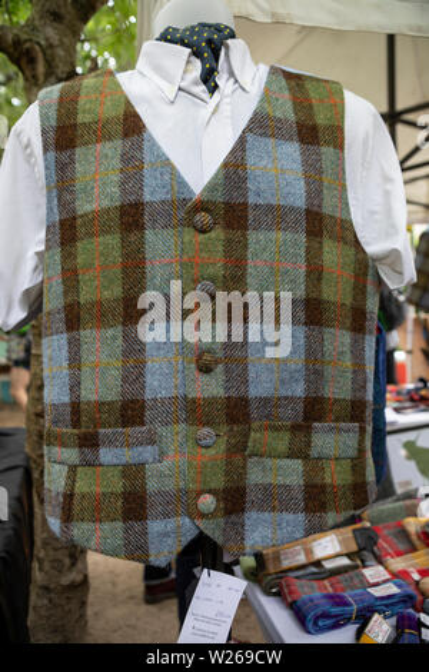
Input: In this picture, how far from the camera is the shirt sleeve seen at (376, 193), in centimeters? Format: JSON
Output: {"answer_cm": 96.8}
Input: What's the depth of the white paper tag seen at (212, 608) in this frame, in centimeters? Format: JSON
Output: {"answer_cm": 89.4}
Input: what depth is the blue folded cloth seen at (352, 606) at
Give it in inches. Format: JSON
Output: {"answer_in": 42.7}
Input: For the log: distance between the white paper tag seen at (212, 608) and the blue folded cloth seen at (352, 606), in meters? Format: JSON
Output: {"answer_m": 0.284}
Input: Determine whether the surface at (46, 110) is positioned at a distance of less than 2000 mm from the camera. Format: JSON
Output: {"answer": true}
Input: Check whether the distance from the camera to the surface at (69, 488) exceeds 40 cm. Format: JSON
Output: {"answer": true}
